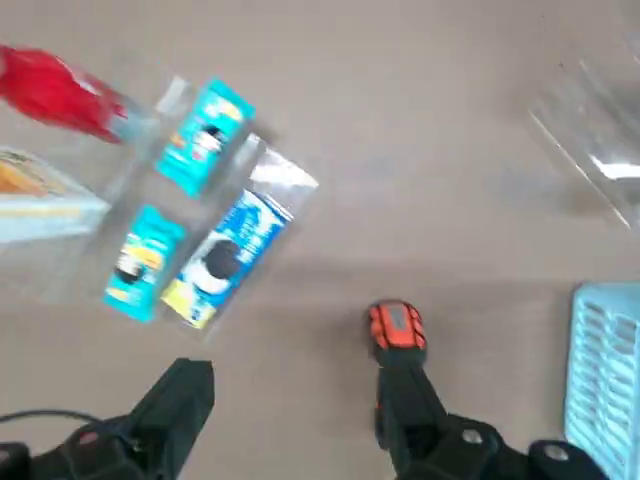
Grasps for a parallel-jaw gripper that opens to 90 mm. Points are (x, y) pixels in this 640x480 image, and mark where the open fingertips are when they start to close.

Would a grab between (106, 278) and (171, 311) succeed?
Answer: Yes

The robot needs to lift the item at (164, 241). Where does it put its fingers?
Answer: [[119, 240], [179, 286]]

